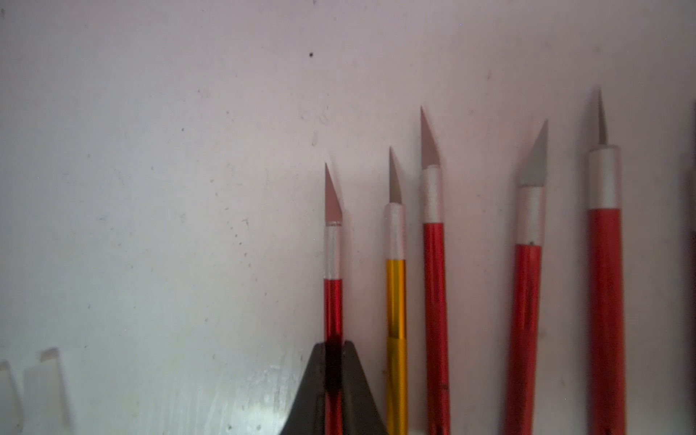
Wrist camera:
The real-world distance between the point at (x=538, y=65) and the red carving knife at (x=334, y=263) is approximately 11.2cm.
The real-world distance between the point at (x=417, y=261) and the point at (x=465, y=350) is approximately 3.6cm.
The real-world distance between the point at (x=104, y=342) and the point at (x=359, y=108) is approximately 16.2cm.
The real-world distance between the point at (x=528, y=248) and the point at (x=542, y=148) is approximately 3.6cm.
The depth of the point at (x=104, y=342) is 11.9cm.
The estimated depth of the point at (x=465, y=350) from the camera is 9.5cm.
